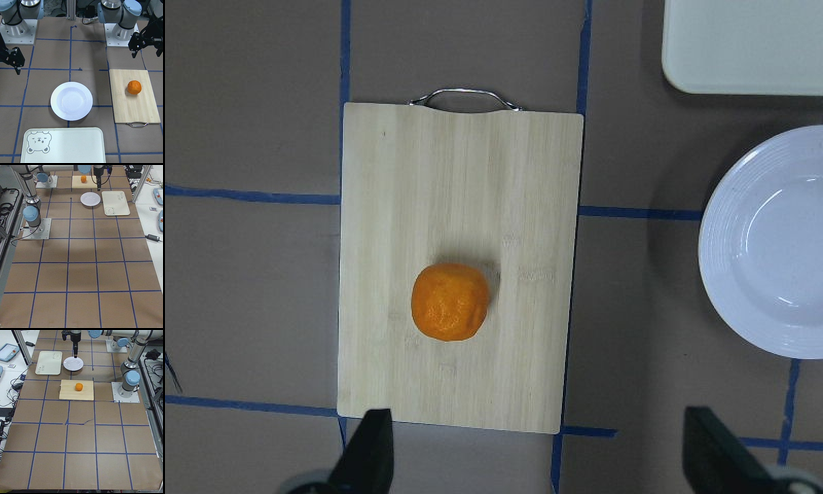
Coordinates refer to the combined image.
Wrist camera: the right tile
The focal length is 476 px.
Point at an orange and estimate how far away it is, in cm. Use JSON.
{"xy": [450, 300], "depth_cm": 43.5}
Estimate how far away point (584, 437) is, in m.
0.516
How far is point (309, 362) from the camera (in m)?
0.523
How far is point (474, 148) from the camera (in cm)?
47.7
